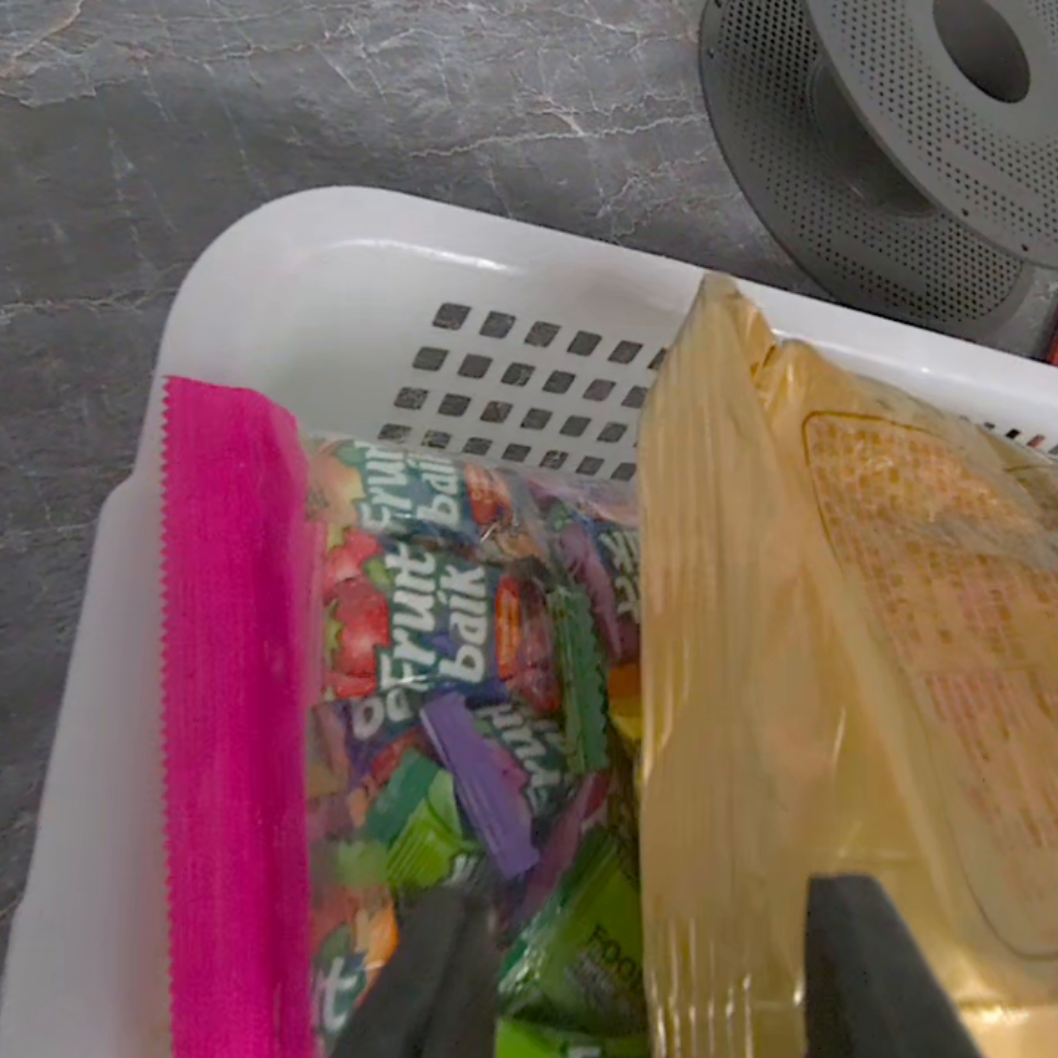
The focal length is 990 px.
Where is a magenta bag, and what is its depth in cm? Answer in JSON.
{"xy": [229, 694], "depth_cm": 14.3}
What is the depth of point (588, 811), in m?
0.152
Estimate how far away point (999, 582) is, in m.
0.182
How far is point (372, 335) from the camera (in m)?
0.208
